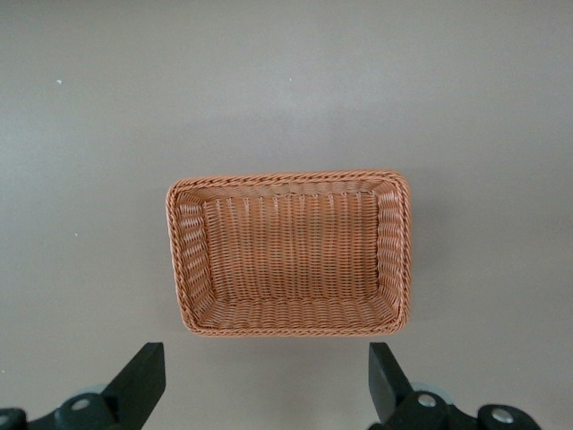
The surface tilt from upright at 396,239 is 21°.
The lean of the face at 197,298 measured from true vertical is 27°.
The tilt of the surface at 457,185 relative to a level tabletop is 0°.
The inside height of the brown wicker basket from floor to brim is 2.2 inches.
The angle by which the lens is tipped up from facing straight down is 11°.
